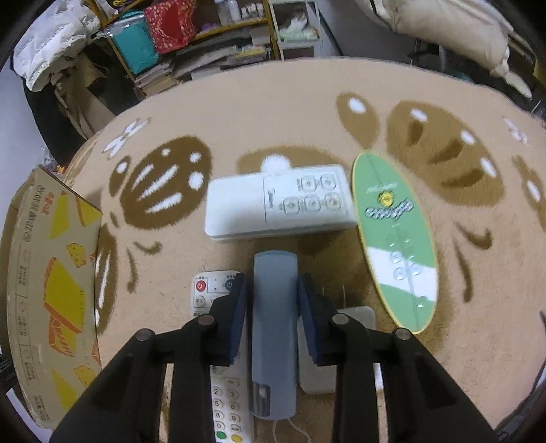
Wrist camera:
point [231, 386] depth from viewpoint	10 centimeters
farther-by point [186, 62] vs point [280, 188]	56 centimeters
farther from viewpoint point [299, 137] vs point [423, 282]	point [299, 137]
more remote of point [242, 107] and point [213, 224]	point [242, 107]
3D dist point [213, 224] to point [299, 137]	12 centimeters
